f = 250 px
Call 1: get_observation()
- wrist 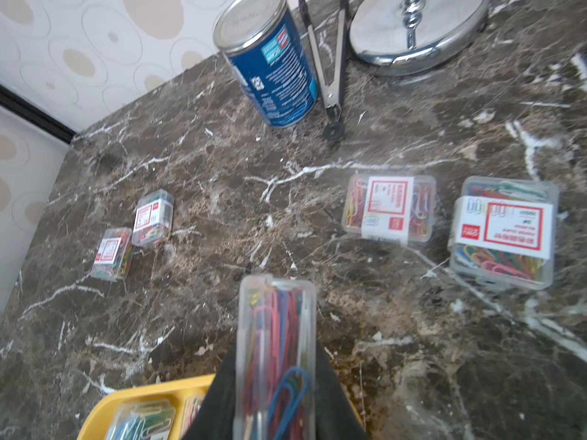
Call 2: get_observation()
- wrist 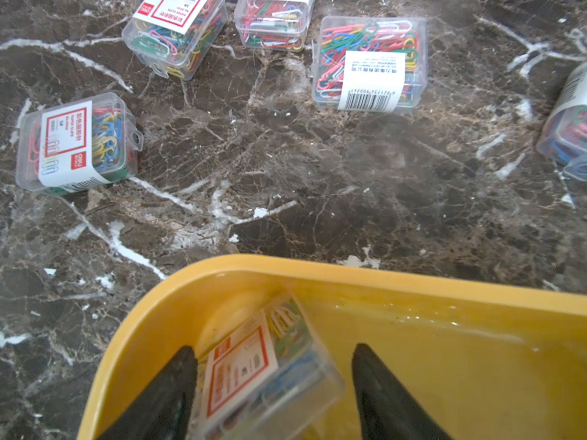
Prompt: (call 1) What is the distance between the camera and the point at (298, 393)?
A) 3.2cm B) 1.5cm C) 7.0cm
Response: C

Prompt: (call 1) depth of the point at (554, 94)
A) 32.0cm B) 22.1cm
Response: B

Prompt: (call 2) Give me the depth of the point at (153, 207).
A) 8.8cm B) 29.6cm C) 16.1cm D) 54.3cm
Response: C

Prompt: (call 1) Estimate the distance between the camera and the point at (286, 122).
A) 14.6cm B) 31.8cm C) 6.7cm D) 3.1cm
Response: B

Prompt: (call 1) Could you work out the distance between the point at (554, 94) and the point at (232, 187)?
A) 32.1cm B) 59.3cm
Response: A

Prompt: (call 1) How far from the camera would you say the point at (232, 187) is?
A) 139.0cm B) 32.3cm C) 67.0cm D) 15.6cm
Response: B

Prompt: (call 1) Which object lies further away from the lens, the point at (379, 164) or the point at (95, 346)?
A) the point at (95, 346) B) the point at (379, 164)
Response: A

